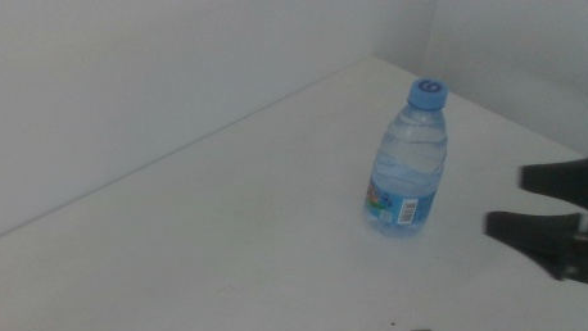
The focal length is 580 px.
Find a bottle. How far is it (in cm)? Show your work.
Location: (407, 162)
Edge pixels: (388, 226), (437, 81)
Span in pixels = sqrt((437 - 388)**2 + (226 - 81)**2) = 153 px
True span ~ 15.0 cm
Depth = focal length * true span / span in pixels = 580 * 15.0 / 153 = 56.9 cm
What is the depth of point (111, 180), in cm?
69.3
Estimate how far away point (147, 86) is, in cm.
64.5
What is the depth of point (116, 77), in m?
0.612
